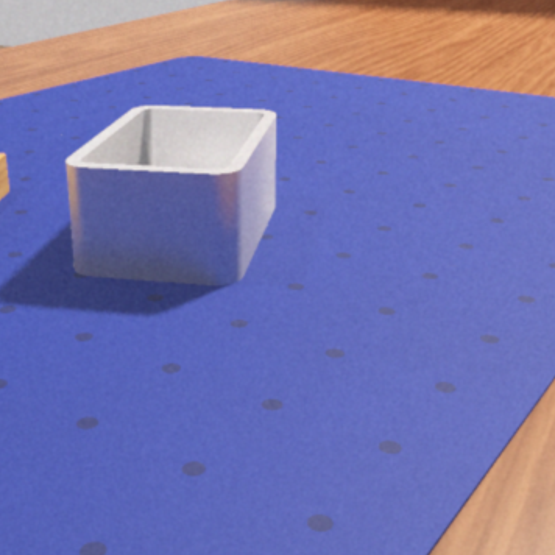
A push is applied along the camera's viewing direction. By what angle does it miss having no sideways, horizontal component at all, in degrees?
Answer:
66
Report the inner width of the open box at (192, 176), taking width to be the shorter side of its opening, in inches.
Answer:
1.6
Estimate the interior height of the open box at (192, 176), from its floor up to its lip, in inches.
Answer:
1.1
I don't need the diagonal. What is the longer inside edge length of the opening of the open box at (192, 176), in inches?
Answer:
2.6
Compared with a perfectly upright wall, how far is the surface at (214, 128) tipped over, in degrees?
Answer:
0
